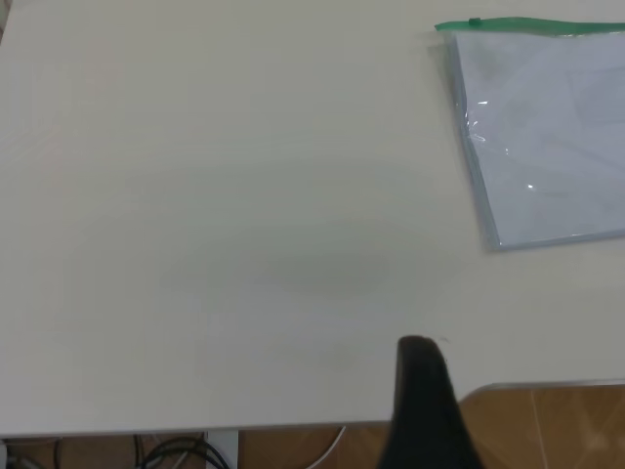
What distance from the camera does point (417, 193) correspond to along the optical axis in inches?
21.18

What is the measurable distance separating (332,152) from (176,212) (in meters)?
0.153

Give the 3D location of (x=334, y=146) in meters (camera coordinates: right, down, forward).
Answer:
(0.014, -0.090, 0.561)

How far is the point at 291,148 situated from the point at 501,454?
1.033m

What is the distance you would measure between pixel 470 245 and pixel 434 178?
0.072 m

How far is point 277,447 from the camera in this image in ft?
4.132

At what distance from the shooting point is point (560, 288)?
1.635 ft

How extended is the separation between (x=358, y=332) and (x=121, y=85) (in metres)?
0.338

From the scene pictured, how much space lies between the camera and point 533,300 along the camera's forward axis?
494 millimetres

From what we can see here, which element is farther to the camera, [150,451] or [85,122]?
[150,451]

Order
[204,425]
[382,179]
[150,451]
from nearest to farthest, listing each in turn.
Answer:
[204,425], [382,179], [150,451]

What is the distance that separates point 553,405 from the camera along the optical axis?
1360 mm

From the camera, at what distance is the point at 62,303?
49.5 centimetres

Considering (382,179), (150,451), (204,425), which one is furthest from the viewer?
(150,451)

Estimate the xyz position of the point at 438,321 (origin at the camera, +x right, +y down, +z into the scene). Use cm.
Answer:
(9.7, 6.5, 48.6)

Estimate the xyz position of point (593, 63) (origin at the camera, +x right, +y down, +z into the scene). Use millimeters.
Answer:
(270, -175, 596)

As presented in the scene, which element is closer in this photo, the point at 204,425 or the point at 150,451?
the point at 204,425

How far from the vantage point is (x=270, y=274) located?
0.505 meters

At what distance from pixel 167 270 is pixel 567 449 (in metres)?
1.142

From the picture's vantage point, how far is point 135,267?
508mm

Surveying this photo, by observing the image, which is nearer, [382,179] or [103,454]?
[382,179]

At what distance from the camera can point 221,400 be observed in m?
0.460

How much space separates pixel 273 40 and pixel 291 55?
0.086 ft
